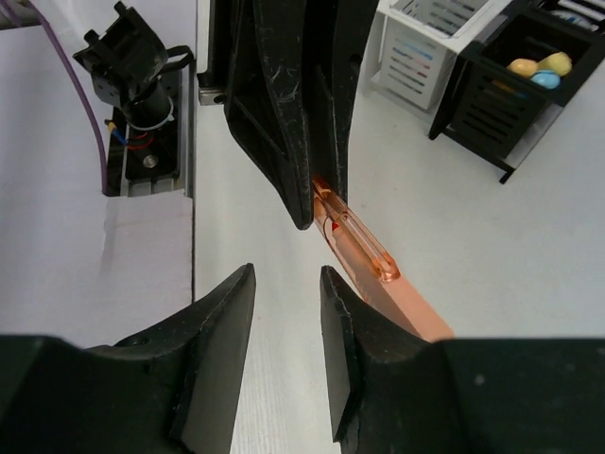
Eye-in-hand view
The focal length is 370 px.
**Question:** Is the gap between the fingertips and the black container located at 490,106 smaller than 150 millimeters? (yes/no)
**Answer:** No.

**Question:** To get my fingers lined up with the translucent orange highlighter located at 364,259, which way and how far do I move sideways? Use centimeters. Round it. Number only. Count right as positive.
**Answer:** 3

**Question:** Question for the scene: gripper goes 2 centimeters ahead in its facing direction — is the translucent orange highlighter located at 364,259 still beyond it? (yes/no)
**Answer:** No.

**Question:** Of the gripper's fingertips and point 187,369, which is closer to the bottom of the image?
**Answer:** Point 187,369.

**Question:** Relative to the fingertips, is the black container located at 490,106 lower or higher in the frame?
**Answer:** Higher.

